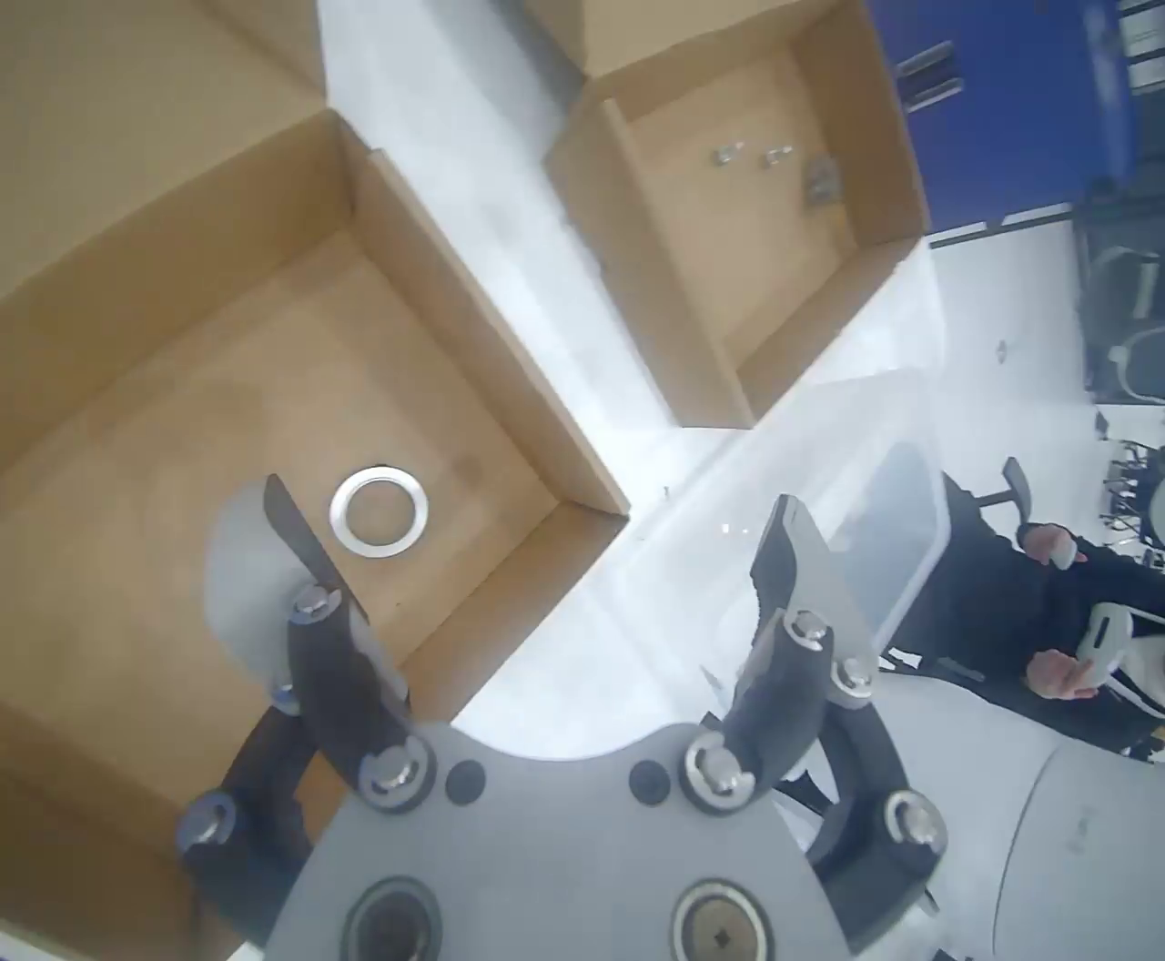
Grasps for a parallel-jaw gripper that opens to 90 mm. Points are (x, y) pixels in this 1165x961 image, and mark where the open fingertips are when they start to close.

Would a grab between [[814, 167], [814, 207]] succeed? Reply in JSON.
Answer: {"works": false, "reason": "finger_hits_object"}

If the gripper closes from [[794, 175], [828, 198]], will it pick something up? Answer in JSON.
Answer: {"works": true}

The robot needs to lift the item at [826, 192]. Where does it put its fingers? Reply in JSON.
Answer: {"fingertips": [[808, 142], [817, 221]]}

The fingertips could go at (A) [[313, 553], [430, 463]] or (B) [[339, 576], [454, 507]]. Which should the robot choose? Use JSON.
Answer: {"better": "A", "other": "slips"}

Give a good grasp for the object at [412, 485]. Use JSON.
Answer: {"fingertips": [[318, 549], [435, 476]]}

